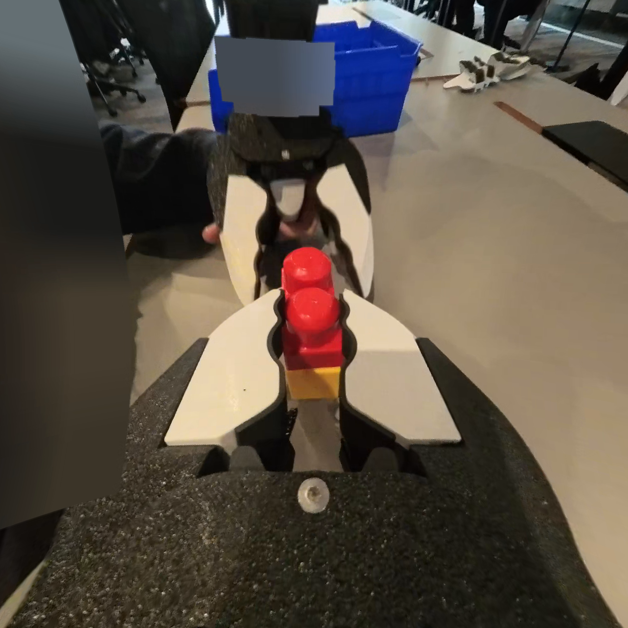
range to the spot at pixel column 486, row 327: 22 centimeters
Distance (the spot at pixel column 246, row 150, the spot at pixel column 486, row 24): 373 centimeters
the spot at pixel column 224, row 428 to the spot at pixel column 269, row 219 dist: 15 centimeters
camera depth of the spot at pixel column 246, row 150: 17 centimeters
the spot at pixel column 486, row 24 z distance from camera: 239 centimeters
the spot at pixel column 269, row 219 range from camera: 18 centimeters
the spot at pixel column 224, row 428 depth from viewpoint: 6 centimeters
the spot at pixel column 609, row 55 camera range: 285 centimeters
